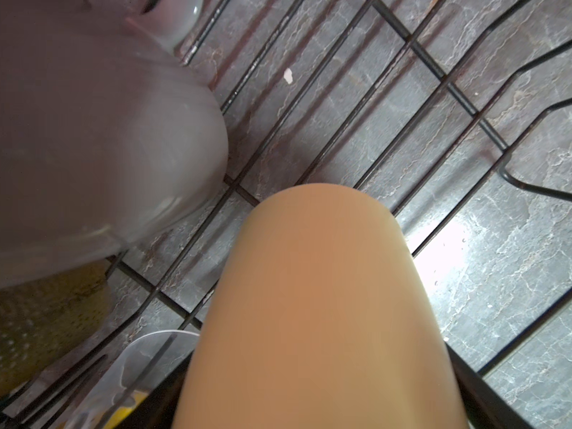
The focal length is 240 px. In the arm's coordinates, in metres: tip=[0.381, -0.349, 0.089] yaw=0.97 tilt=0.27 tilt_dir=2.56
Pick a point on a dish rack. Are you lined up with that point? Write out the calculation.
Dish rack: pixel (489, 413)
Spot straight below the gripper: (319, 268)
Error right in the image ≈ 0.042 m
Error up in the image ≈ 0.009 m (measured parallel to the ground, though from here the point appears below the landing spot)
Image right, in the arm's axes = (cos(yaw), sin(yaw)) = (cos(0.97), sin(0.97)) = (0.565, 0.825)
Image up, in the arm's axes = (-sin(yaw), cos(yaw)) = (-0.825, 0.565)
Move = error right · image right + error up · image up = 0.042 · (0.565, 0.825) + 0.009 · (-0.825, 0.565) = (0.016, 0.040) m
Goal = tip + move = (0.381, -0.349) + (0.016, 0.040) = (0.397, -0.309) m
Length of the move = √(0.016² + 0.040²) = 0.043 m
Lined up (within 0.02 m)? 0.043 ≥ 0.02, so no
